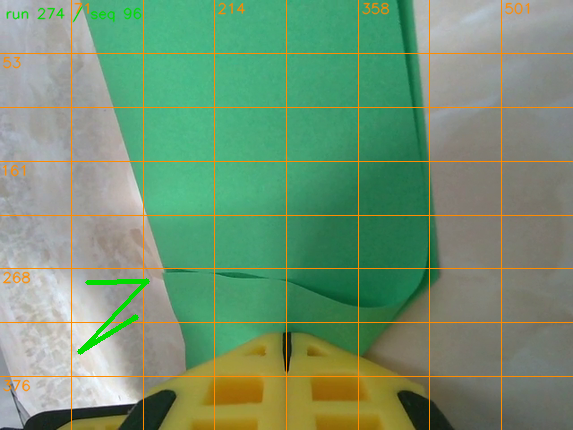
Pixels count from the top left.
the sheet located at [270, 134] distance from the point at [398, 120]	0.03 meters
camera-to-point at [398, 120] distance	0.06 meters
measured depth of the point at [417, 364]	0.07 meters
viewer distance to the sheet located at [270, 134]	0.08 meters
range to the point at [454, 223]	0.06 meters
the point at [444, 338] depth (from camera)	0.07 meters
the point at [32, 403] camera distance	0.44 meters
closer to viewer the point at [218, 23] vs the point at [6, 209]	the point at [218, 23]
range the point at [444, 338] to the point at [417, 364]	0.01 meters
